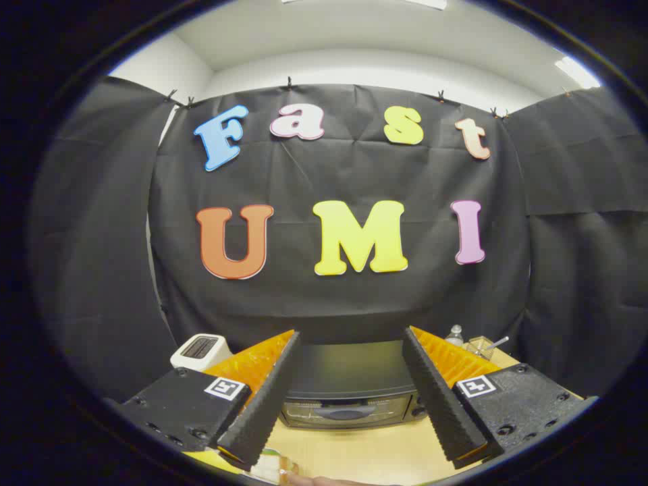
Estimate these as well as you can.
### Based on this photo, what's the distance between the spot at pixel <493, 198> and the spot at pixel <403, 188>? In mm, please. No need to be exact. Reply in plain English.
The distance of the spot at pixel <493, 198> from the spot at pixel <403, 188> is about 453 mm.

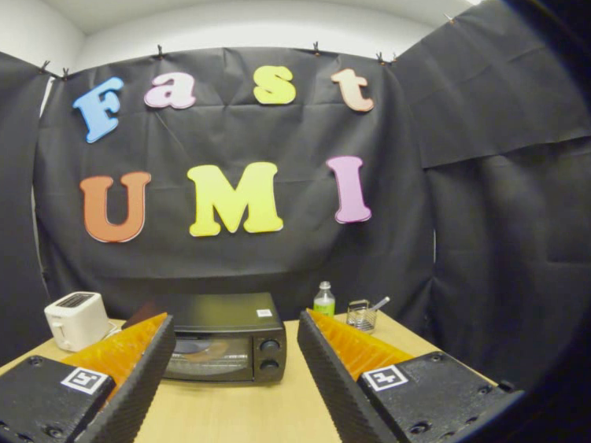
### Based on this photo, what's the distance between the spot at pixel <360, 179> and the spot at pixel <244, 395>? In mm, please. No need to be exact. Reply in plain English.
The distance of the spot at pixel <360, 179> from the spot at pixel <244, 395> is about 920 mm.

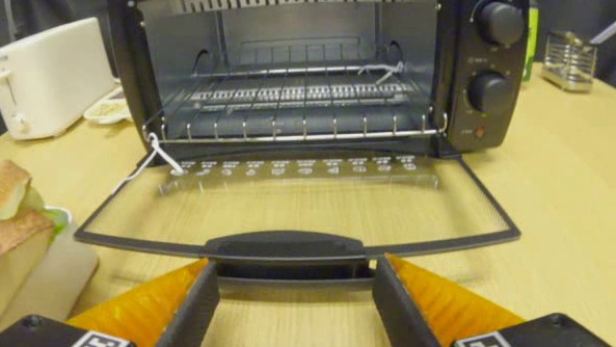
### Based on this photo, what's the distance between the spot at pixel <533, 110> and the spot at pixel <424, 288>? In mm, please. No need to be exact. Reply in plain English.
The distance of the spot at pixel <533, 110> from the spot at pixel <424, 288> is about 384 mm.

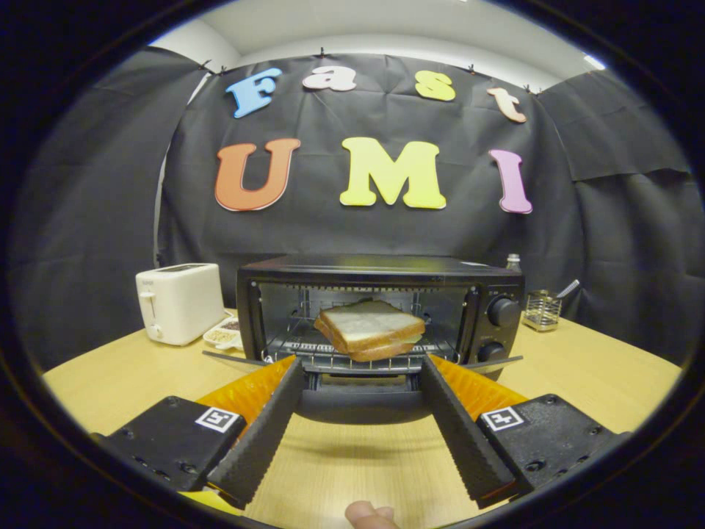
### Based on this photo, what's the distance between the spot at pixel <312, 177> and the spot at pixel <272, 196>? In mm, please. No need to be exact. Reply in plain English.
The distance of the spot at pixel <312, 177> from the spot at pixel <272, 196> is about 141 mm.

